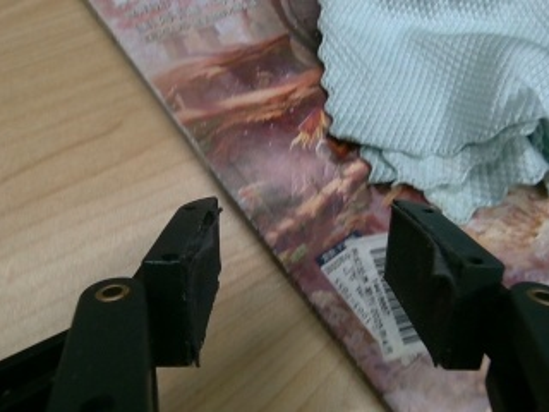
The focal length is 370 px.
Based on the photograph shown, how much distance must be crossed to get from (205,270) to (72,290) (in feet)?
0.199

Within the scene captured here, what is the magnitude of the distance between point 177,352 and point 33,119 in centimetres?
11.9

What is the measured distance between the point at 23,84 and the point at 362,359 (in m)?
0.165

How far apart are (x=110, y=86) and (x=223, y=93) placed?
0.048 metres

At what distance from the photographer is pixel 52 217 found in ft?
0.411

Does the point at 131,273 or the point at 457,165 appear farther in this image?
the point at 457,165

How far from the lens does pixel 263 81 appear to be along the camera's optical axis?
158mm

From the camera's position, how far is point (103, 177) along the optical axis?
135mm

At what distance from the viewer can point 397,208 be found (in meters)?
0.095

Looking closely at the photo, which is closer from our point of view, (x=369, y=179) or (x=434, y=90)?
(x=369, y=179)

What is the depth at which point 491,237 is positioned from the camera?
0.454ft

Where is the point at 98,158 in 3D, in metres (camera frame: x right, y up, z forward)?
(-0.066, 0.018, 0.137)

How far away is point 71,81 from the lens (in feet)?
0.497

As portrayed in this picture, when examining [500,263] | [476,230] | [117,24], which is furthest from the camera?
[117,24]

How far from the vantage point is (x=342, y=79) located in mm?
163

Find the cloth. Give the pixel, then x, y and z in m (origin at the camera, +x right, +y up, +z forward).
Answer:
(460, 95), at (0.083, 0.049, 0.166)

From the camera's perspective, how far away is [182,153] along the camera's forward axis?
0.144 m

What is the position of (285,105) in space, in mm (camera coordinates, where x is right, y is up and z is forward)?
(5, 42, 155)
